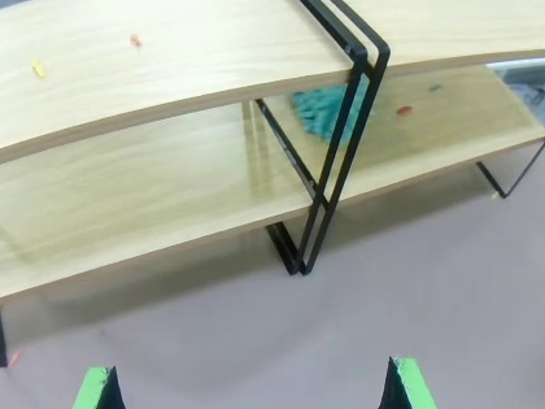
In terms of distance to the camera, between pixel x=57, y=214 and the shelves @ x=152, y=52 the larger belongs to pixel x=57, y=214.
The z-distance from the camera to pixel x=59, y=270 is 42.4 cm.
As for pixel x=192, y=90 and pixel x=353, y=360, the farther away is pixel x=353, y=360.
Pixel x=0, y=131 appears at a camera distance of 28.6 cm.
